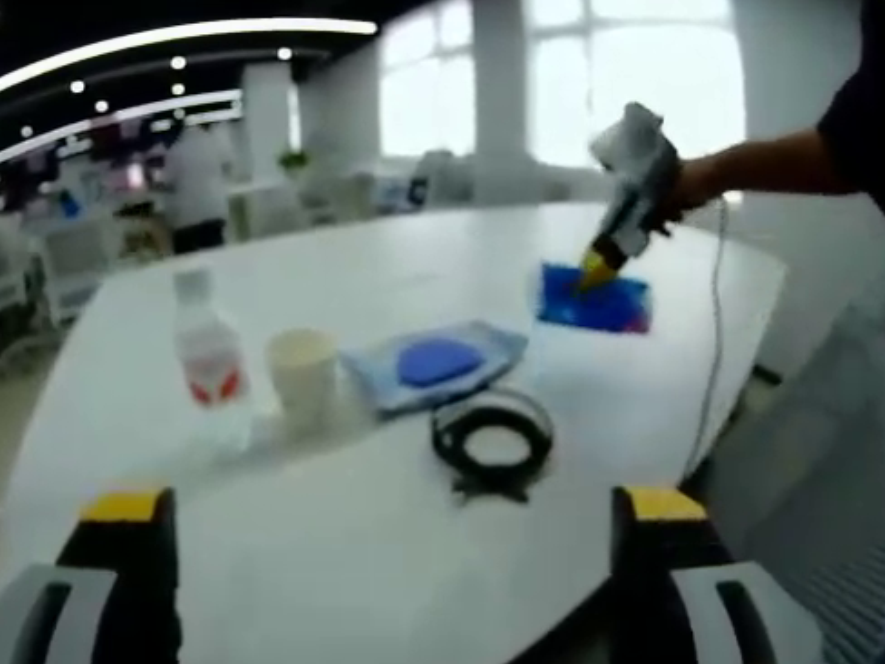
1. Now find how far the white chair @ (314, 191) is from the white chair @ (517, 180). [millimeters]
Roughly 1828mm in a straight line.
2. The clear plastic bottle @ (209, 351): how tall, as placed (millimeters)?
I'd say 165mm.
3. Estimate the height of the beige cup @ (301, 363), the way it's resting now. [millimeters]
It's 79mm tall.
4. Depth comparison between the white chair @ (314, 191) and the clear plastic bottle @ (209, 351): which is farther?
the white chair
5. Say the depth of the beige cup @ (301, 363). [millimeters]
It's 324mm away.
